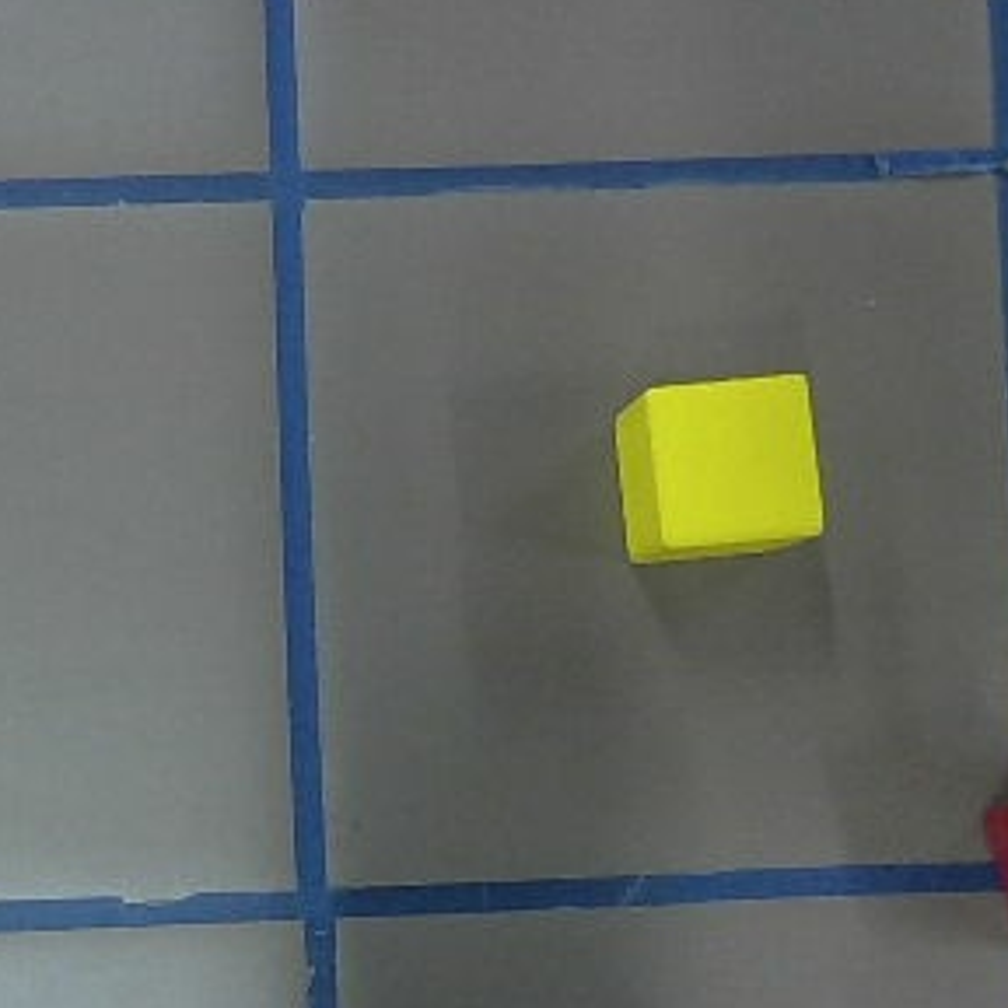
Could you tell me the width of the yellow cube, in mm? 60 millimetres
